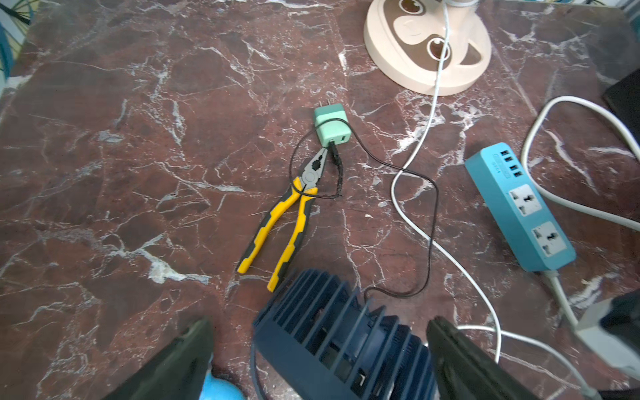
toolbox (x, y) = can't see any toolbox
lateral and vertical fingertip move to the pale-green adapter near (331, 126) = right 16 mm / up 34 mm
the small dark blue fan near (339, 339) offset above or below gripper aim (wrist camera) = down 44 mm
